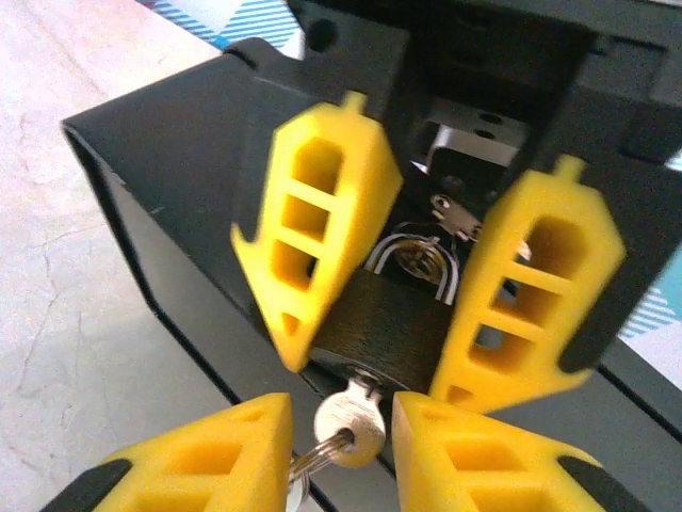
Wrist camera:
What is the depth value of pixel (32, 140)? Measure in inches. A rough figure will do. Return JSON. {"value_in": 11}
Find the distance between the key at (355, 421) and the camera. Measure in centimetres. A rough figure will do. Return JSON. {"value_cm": 9}
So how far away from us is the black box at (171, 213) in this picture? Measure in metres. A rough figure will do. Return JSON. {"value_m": 0.13}
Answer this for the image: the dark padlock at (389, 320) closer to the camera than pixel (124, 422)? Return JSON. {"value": true}
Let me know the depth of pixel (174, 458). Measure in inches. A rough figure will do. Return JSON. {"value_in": 3}
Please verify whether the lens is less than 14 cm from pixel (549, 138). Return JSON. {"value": true}
